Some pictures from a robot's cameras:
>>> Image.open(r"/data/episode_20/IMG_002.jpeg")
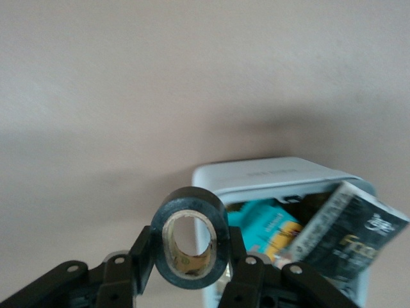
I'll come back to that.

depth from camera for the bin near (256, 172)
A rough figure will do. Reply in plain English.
Roughly 0.25 metres.

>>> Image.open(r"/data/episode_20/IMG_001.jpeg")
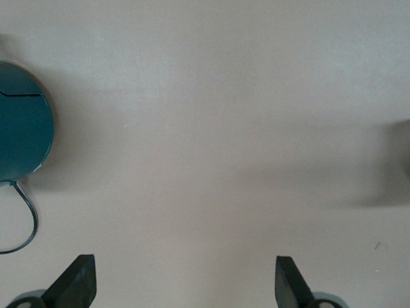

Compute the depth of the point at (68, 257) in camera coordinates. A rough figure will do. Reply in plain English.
0.65 metres or so.

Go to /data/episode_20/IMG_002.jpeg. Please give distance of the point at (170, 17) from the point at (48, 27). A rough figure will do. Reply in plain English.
About 0.13 metres, straight-line.

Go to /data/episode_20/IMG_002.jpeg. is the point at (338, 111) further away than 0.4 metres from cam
Nope

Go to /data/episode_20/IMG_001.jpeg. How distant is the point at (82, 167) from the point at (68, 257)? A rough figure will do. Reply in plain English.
That's roughly 0.20 metres.

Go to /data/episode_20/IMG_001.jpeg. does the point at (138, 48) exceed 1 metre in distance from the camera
Nope

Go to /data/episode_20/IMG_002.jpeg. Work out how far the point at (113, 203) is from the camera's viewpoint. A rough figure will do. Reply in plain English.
Approximately 0.30 metres.

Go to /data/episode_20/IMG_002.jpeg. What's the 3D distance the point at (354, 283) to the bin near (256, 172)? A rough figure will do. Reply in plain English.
Just about 0.13 metres.

